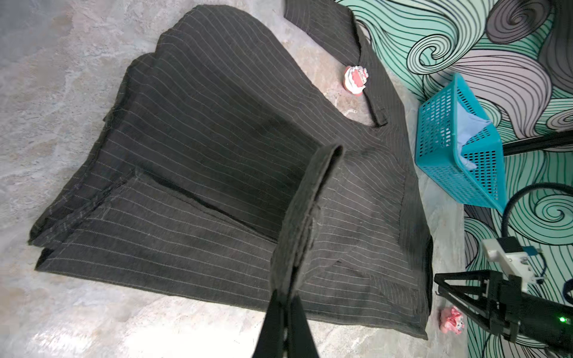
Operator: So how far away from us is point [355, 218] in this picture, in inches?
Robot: Point [355, 218] has a depth from the camera of 15.6 inches.
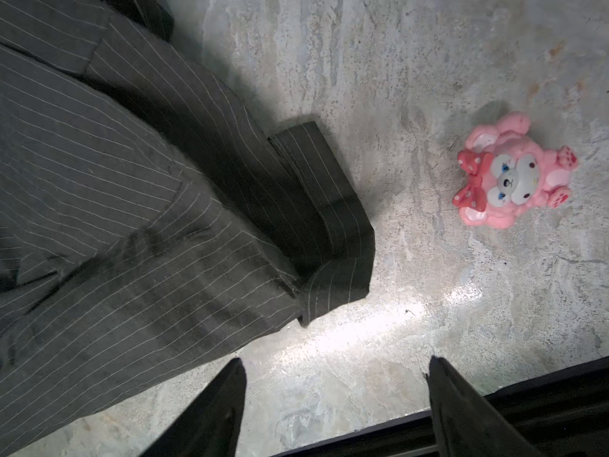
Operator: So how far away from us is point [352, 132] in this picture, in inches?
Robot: Point [352, 132] has a depth from the camera of 8.1 inches.
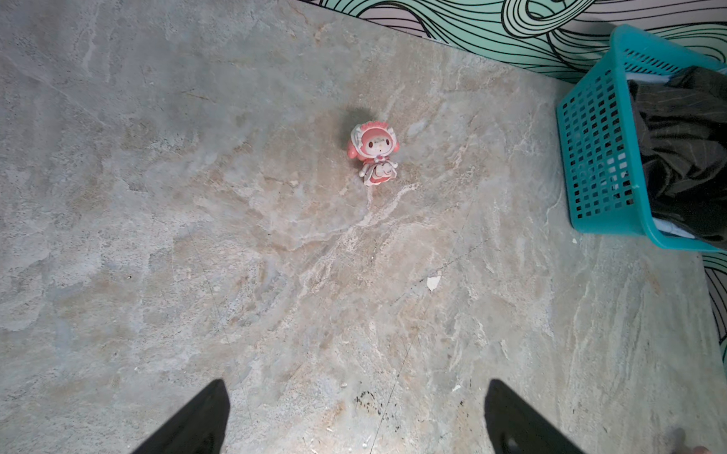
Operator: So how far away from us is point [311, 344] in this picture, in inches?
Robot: Point [311, 344] has a depth from the camera of 10.7 inches.
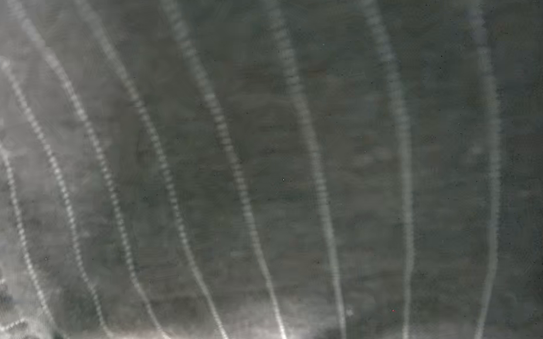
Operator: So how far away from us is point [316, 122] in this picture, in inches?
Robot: Point [316, 122] has a depth from the camera of 2.6 inches.
